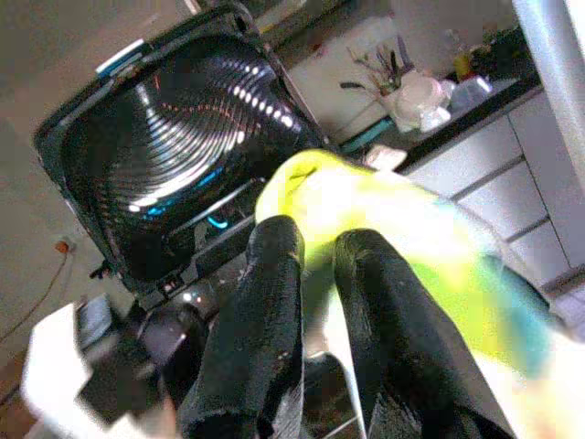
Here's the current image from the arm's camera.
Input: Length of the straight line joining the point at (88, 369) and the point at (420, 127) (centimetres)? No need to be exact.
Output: 103
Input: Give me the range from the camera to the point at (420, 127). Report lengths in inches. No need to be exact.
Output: 40
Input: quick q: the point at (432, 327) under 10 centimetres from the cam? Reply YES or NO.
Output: YES.
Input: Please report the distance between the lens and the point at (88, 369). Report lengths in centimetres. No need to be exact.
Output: 12
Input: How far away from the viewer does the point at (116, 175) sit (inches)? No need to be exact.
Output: 26
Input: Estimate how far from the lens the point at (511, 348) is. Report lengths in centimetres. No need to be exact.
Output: 9
